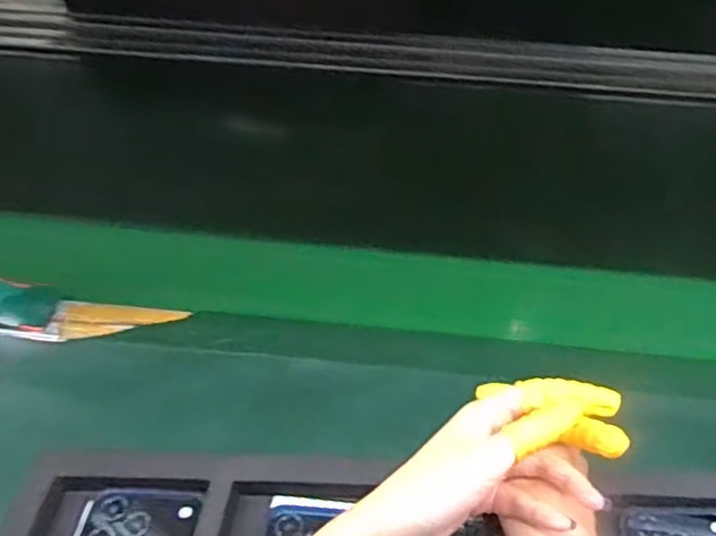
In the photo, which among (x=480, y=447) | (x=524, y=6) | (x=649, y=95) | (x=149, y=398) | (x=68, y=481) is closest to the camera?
(x=480, y=447)

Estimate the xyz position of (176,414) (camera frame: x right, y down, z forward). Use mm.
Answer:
(-134, 114, 567)

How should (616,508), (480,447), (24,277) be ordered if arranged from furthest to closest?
(24,277) → (616,508) → (480,447)

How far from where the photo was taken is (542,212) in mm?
1172

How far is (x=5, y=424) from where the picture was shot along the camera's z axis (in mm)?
561

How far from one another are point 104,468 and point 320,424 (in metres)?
0.15

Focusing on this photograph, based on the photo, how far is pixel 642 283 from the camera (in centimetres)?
61.8

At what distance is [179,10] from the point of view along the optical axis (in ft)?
3.91

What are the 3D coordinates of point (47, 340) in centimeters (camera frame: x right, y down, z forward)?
(-24.1, 6.1, 61.7)

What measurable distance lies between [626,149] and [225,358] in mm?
801

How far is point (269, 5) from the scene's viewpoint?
125.8 centimetres

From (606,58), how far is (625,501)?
35.27 inches

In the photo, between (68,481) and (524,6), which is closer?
(68,481)

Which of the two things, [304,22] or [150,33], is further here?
[304,22]

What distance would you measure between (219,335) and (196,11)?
76.1 cm

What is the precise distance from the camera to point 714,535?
0.41 meters

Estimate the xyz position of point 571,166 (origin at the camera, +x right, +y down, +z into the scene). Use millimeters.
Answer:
(358, -170, 1140)

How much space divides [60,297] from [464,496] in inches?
17.68

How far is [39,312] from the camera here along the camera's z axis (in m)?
0.65

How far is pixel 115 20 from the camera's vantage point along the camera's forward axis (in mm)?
1135

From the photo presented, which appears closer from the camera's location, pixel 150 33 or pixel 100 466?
pixel 100 466

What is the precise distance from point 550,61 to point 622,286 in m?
0.62

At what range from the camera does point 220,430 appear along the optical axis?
565 millimetres
